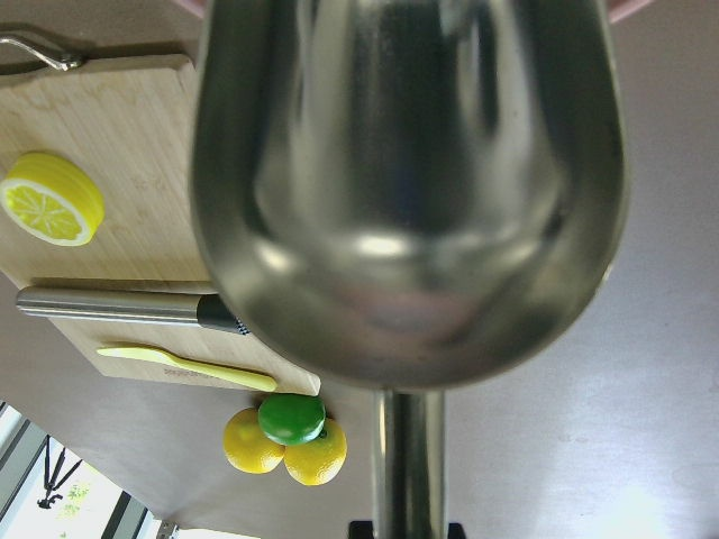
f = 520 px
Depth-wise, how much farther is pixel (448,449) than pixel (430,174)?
Roughly 466mm farther from the camera.
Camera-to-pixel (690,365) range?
I'd say 380mm.
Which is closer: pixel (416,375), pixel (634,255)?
That would be pixel (416,375).
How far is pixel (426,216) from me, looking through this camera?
Roughly 97mm.
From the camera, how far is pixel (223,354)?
About 459mm.
